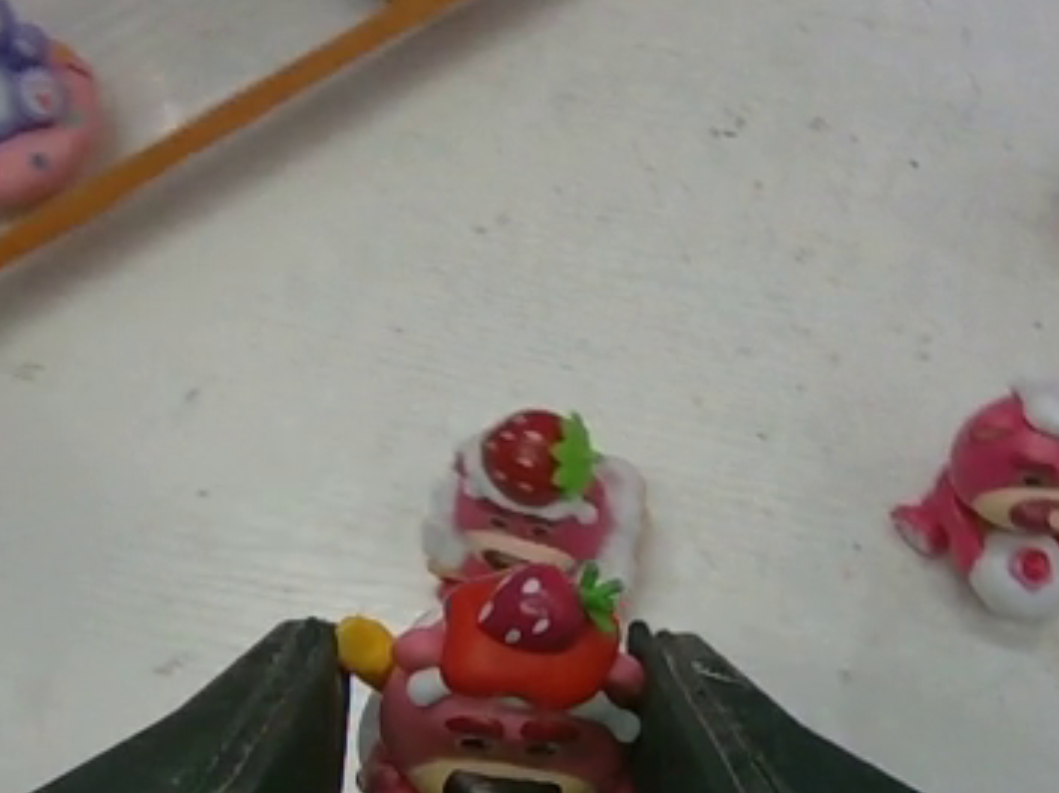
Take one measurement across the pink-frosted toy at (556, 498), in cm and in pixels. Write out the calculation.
True size ~ 5.1 cm
Edges: (432, 497), (645, 500)
Apparent size = sqrt((645 - 432)**2 + (500 - 497)**2) = 213 px
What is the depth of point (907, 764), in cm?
28.3
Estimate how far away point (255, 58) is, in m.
0.385
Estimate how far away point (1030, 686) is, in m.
0.286
